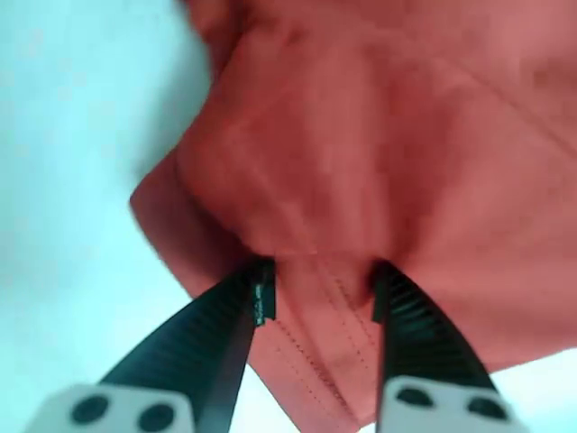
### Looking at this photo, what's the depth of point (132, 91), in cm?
Approximately 10.2 cm.

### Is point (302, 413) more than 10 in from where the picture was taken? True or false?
false

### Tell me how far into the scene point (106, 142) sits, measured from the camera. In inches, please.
Somewhere near 4.2 in.

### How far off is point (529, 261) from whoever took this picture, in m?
About 0.127 m from the camera.

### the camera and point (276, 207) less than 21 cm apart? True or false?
true

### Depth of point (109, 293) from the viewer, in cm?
12.4 cm.

